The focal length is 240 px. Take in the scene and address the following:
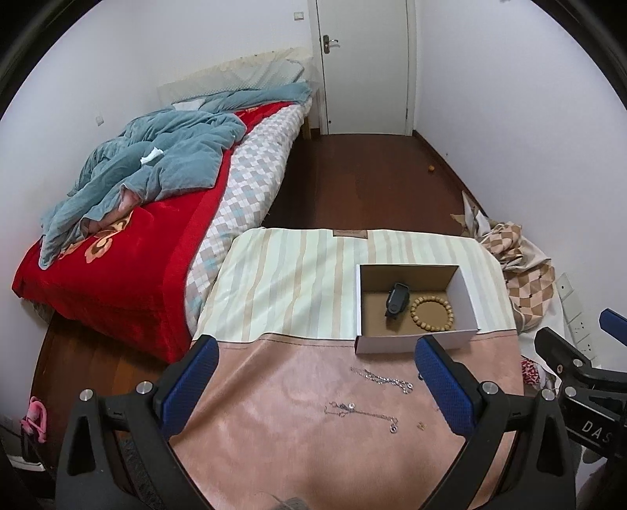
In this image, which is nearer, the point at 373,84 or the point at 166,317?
the point at 166,317

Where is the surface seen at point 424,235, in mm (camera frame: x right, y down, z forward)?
(241, -67, 486)

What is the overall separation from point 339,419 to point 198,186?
64.7cm

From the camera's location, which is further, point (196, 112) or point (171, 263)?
point (196, 112)

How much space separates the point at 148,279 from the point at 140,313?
105 millimetres

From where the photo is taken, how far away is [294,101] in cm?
136.2

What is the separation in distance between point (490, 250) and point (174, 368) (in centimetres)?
86.4

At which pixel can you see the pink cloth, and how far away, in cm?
(274,432), 27.0 cm

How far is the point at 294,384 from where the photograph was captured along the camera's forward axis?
1.034 feet

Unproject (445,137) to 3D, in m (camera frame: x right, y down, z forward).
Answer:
(0.973, -0.958, 1.418)

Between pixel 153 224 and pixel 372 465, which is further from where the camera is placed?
pixel 153 224

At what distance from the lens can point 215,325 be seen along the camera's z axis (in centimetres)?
38.1

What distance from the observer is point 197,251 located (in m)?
0.455

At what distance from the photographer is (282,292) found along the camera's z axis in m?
0.417

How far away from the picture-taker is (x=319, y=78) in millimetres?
1642

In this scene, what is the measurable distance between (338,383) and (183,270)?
343 mm

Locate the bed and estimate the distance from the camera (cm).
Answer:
(136, 243), 46.4 cm

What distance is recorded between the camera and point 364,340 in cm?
29.7

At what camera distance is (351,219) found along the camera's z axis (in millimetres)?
1241
